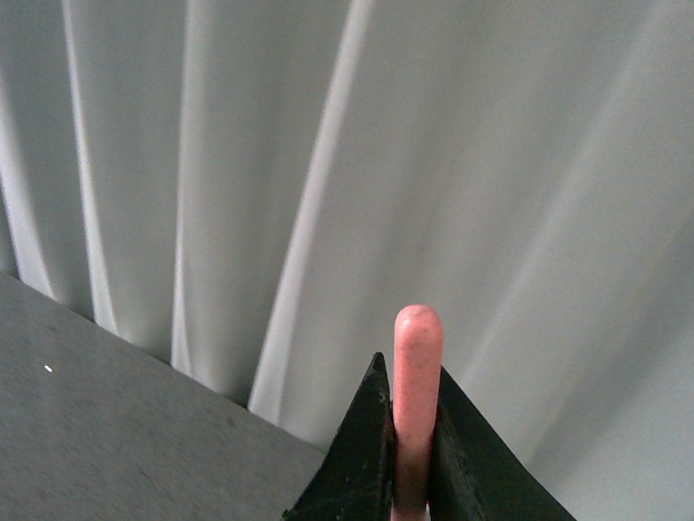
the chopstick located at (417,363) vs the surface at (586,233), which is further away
The surface at (586,233).
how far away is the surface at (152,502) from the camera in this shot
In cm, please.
44.5 centimeters.
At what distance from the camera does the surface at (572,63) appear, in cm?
30.3 centimeters.
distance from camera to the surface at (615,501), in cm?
39.8 centimeters.
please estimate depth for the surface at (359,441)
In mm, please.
71 millimeters.
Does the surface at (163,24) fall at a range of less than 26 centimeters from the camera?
No.
